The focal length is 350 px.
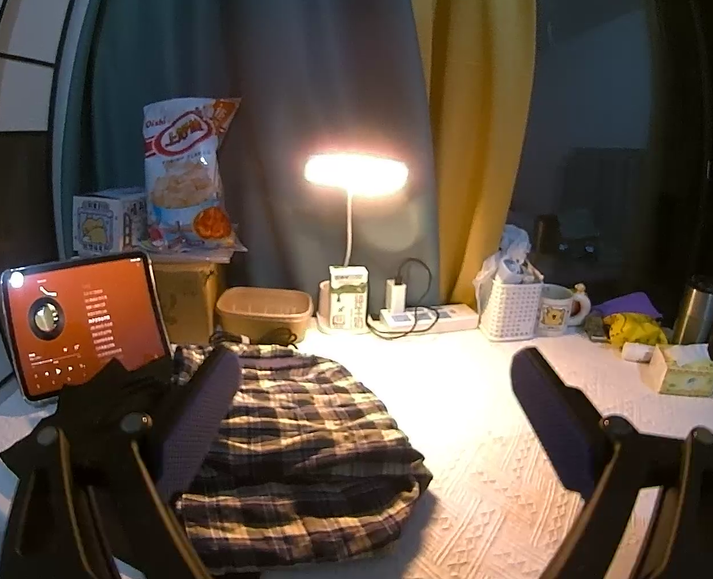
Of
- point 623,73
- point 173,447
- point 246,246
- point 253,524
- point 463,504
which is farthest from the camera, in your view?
point 623,73

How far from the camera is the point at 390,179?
1.710ft

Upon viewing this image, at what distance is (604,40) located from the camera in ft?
2.431

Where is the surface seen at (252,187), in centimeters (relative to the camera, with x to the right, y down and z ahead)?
(-19.5, -18.8, 61.9)

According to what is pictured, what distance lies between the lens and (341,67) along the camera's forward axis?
49.3 centimetres

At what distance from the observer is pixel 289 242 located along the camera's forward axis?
64.3cm

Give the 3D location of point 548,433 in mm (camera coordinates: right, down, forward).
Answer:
(53, 42, 82)

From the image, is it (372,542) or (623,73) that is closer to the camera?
(372,542)

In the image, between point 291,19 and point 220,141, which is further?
point 220,141

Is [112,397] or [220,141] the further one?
[220,141]

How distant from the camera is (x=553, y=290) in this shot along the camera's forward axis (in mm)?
657

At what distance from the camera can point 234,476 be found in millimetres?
273

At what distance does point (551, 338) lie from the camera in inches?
23.96

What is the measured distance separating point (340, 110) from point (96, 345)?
1.711 feet

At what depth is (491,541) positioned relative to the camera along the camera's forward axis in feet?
0.823

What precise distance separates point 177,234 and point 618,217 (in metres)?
1.207

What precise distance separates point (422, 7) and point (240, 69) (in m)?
0.336

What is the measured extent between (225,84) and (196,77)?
64 mm

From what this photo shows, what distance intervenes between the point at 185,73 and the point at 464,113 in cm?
52.8

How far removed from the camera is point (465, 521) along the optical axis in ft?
0.911

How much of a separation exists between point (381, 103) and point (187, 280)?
1.360 ft

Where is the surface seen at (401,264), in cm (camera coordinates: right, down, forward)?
(8.5, -4.7, 65.9)

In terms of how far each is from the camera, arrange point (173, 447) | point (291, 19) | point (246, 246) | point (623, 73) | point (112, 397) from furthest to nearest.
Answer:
1. point (623, 73)
2. point (246, 246)
3. point (291, 19)
4. point (112, 397)
5. point (173, 447)
